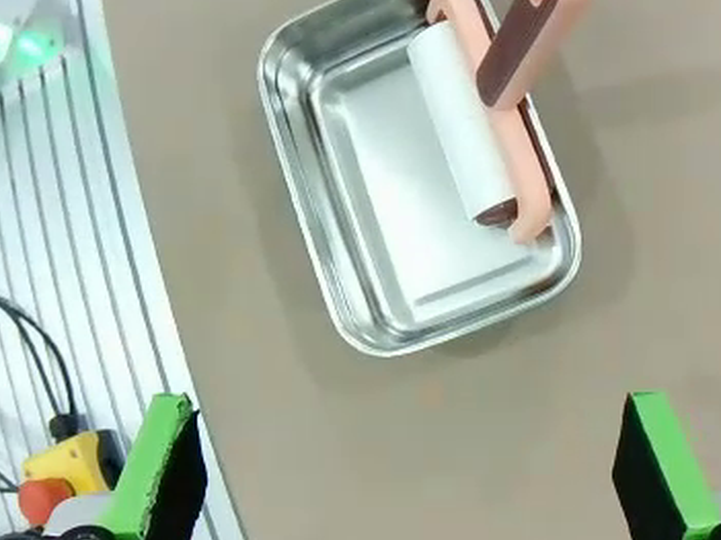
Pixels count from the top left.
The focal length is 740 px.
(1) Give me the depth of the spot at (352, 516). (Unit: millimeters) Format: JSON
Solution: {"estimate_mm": 412}
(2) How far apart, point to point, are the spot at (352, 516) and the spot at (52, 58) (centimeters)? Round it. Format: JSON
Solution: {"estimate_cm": 54}
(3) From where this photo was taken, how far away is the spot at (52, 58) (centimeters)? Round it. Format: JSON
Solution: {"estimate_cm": 69}
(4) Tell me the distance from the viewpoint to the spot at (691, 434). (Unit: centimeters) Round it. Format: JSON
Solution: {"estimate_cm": 36}
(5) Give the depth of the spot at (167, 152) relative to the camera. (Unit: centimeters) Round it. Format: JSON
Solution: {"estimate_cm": 47}
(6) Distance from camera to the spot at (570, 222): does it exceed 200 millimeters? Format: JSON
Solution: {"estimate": true}
